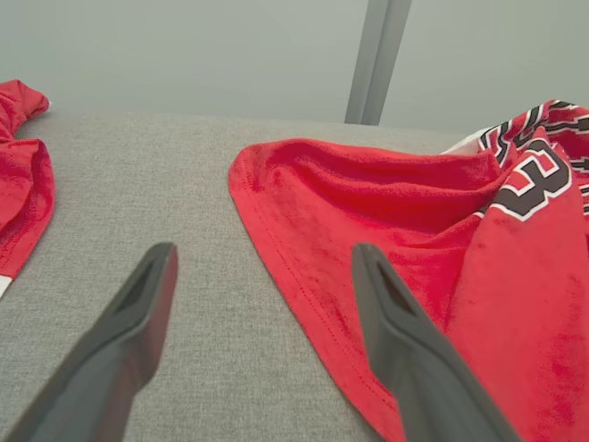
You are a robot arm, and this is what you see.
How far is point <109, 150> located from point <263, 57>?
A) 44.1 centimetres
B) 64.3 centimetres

A

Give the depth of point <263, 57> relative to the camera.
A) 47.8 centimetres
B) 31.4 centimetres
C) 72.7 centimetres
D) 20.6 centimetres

C

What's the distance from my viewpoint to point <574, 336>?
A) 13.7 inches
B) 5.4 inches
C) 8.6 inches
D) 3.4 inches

C

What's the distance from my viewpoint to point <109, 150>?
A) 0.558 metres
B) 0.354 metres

B

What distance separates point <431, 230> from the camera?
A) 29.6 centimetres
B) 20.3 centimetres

A

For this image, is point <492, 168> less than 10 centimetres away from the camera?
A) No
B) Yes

A

